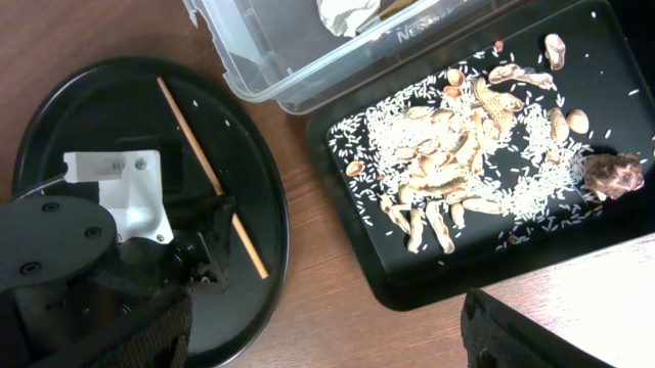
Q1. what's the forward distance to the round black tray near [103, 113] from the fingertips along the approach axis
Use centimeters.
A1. 30.8 centimeters ahead.

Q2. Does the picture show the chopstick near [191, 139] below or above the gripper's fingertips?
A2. In the picture, the chopstick near [191, 139] is above the gripper's fingertips.

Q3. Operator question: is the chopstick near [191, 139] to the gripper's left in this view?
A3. yes

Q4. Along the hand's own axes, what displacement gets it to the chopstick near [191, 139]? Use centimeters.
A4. In the gripper's own frame, the offset from the fingertips to the chopstick near [191, 139] is 14.1 centimeters left, 3.1 centimeters down and 26.3 centimeters forward.

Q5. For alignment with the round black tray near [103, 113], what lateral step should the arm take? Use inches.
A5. 10.2 inches left, more or less.

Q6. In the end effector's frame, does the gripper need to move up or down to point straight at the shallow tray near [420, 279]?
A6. In the end effector's frame, the vertical direction toward the shallow tray near [420, 279] is down.

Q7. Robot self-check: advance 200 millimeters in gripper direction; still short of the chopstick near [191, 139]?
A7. yes

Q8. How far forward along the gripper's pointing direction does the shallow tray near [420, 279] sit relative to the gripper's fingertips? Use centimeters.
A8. 17.5 centimeters more.

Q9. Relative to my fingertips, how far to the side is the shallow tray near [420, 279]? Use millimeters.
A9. 89 millimeters right to line up with the shallow tray near [420, 279].

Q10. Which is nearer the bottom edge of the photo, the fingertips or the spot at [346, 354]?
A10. The spot at [346, 354] is closer to the bottom edge than the fingertips.

